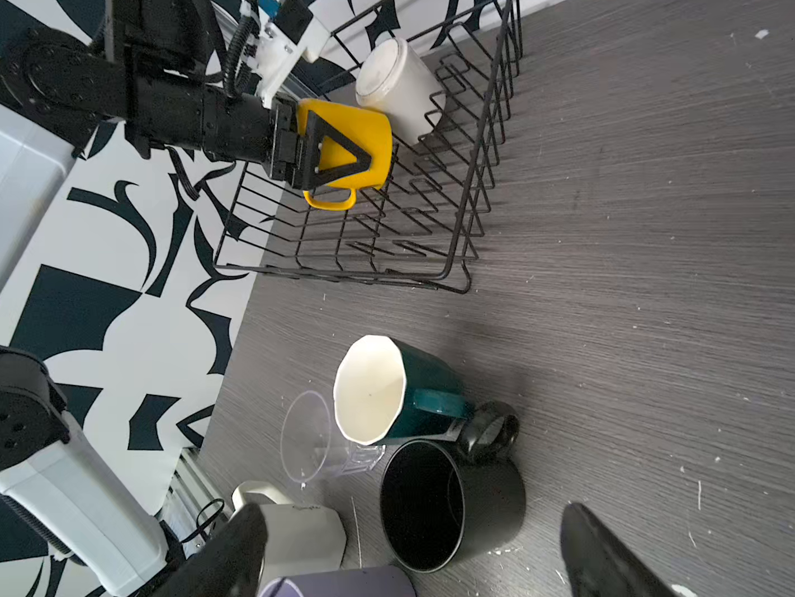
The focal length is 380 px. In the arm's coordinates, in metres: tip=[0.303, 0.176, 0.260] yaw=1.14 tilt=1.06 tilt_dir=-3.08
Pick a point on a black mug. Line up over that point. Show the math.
Black mug: pixel (425, 499)
Where the gripper would land: (642, 497)
Gap right in the image ≈ -0.159 m
Gap up in the image ≈ -0.005 m
Image right, in the arm's axes = (cos(yaw), sin(yaw)) = (cos(1.14), sin(1.14)) = (0.418, 0.909)
Image up, in the arm's axes = (-sin(yaw), cos(yaw)) = (-0.909, 0.418)
Move = gap right × image right + gap up × image up = -0.159 × (0.418, 0.909) + (-0.005) × (-0.909, 0.418) = (-0.062, -0.147) m
Target = tip + move = (0.303, 0.176) + (-0.062, -0.147) = (0.241, 0.029) m
Distance to move = √((-0.062)² + (-0.147)²) = 0.160 m
Lined up before moving (within 0.02 m)? 0.160 ≥ 0.02, so no
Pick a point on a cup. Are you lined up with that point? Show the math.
Cup: pixel (417, 410)
Where the gripper would land: (642, 497)
Gap right in the image ≈ -0.130 m
Gap up in the image ≈ 0.057 m
Image right, in the arm's axes = (cos(yaw), sin(yaw)) = (cos(1.14), sin(1.14)) = (0.418, 0.909)
Image up, in the arm's axes = (-sin(yaw), cos(yaw)) = (-0.909, 0.418)
Move = gap right × image right + gap up × image up = -0.130 × (0.418, 0.909) + 0.057 × (-0.909, 0.418) = (-0.106, -0.094) m
Target = tip + move = (0.303, 0.176) + (-0.106, -0.094) = (0.197, 0.082) m
Distance to move = √((-0.106)² + (-0.094)²) = 0.142 m
Lined up (within 0.02 m)? 0.142 ≥ 0.02, so no
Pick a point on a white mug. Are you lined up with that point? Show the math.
White mug: pixel (306, 532)
Where the gripper would land: (642, 497)
Gap right in the image ≈ -0.299 m
Gap up in the image ≈ -0.035 m
Image right, in the arm's axes = (cos(yaw), sin(yaw)) = (cos(1.14), sin(1.14)) = (0.418, 0.909)
Image up, in the arm's axes = (-sin(yaw), cos(yaw)) = (-0.909, 0.418)
Move = gap right × image right + gap up × image up = -0.299 × (0.418, 0.909) + (-0.035) × (-0.909, 0.418) = (-0.093, -0.286) m
Target = tip + move = (0.303, 0.176) + (-0.093, -0.286) = (0.210, -0.110) m
Distance to move = √((-0.093)² + (-0.286)²) = 0.301 m
Lined up (within 0.02 m)? 0.301 ≥ 0.02, so no
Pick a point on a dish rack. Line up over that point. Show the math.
Dish rack: pixel (410, 231)
Where the gripper would land: (642, 497)
Gap right in the image ≈ -0.208 m
Gap up in the image ≈ 0.289 m
Image right, in the arm's axes = (cos(yaw), sin(yaw)) = (cos(1.14), sin(1.14)) = (0.418, 0.909)
Image up, in the arm's axes = (-sin(yaw), cos(yaw)) = (-0.909, 0.418)
Move = gap right × image right + gap up × image up = -0.208 × (0.418, 0.909) + 0.289 × (-0.909, 0.418) = (-0.350, -0.068) m
Target = tip + move = (0.303, 0.176) + (-0.350, -0.068) = (-0.047, 0.108) m
Distance to move = √((-0.350)² + (-0.068)²) = 0.357 m
Lined up before moving (within 0.02 m)? 0.357 ≥ 0.02, so no
